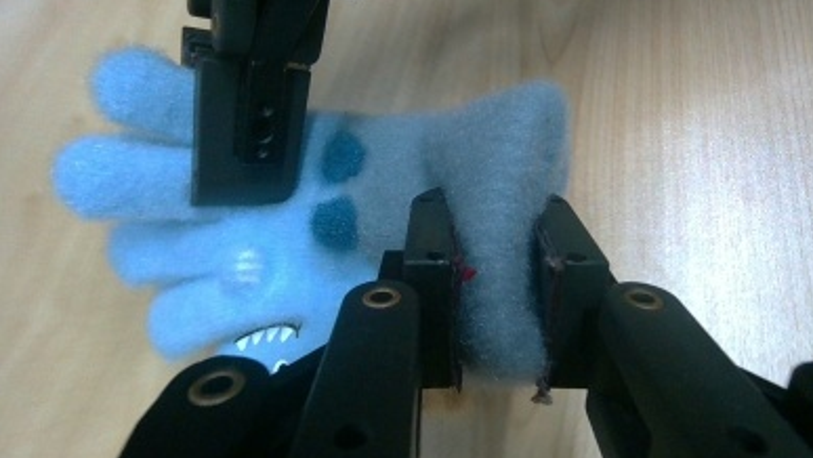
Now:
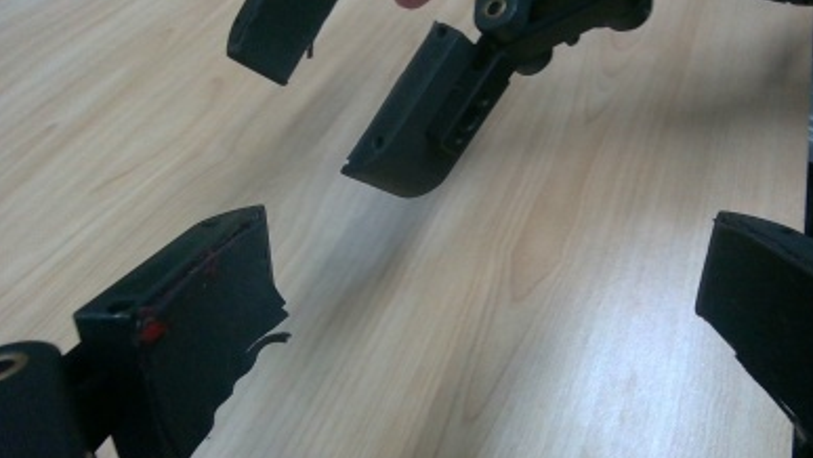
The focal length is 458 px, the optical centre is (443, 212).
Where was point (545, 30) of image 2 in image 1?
moved
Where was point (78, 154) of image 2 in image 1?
out of view
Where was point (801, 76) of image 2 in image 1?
out of view
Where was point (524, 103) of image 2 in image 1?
[449, 72]
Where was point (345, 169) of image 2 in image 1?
moved
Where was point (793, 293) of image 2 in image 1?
on the gripper
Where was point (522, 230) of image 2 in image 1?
hidden
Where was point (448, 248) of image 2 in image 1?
hidden
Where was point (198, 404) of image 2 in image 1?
on the gripper
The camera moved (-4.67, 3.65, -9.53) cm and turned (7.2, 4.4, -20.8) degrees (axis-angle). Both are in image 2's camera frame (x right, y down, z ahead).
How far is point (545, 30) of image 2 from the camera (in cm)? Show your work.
In image 1: it moved, so can't triangulate
Depth by eye ~ 10.0 cm
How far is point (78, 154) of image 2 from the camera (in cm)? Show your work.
In image 1: out of view, so can't triangulate
Depth by eye ~ 25.5 cm
